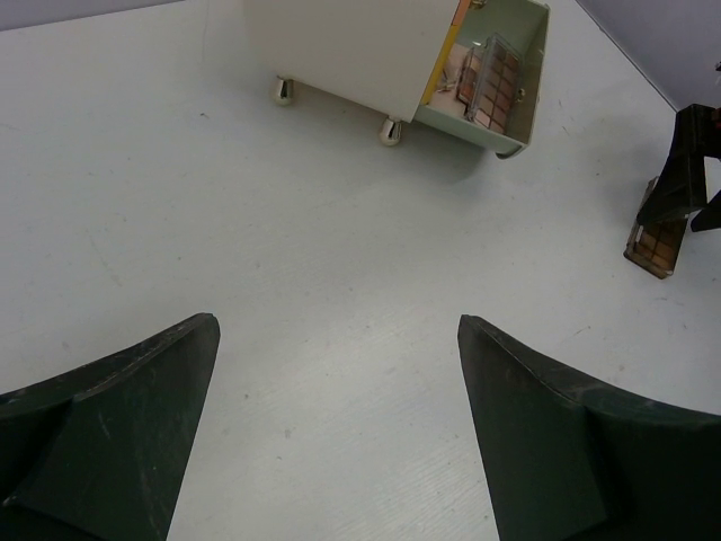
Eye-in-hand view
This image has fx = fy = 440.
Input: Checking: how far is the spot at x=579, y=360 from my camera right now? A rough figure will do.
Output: About 43 centimetres
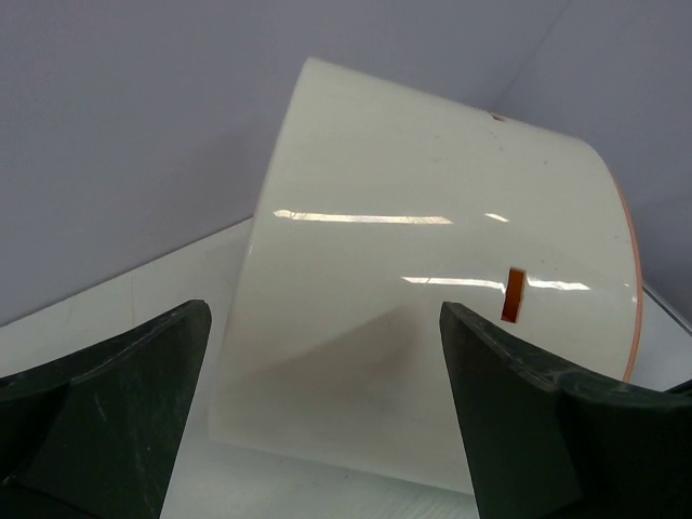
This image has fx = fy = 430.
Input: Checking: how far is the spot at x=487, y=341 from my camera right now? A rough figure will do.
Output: About 10 centimetres
